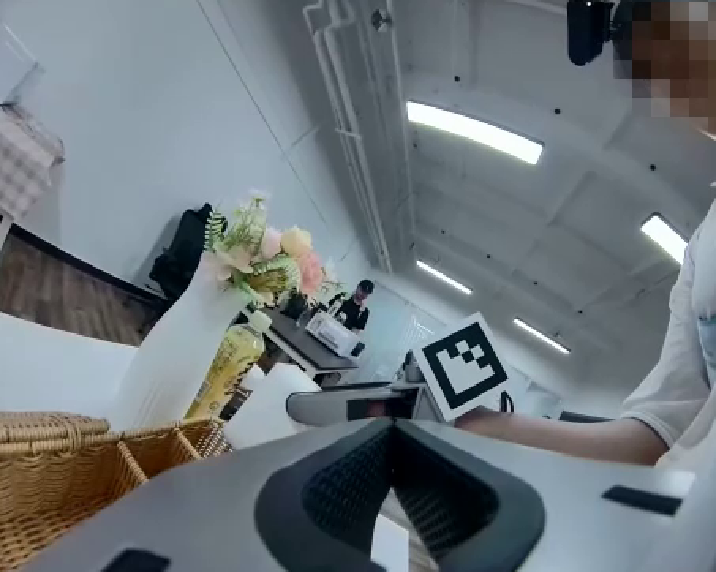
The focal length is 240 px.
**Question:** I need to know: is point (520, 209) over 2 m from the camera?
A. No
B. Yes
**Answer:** B.

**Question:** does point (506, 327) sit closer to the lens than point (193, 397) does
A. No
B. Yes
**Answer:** A.

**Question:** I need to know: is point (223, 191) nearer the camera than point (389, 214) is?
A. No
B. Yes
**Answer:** B.

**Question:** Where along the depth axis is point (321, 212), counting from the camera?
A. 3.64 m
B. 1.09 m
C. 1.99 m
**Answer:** A.

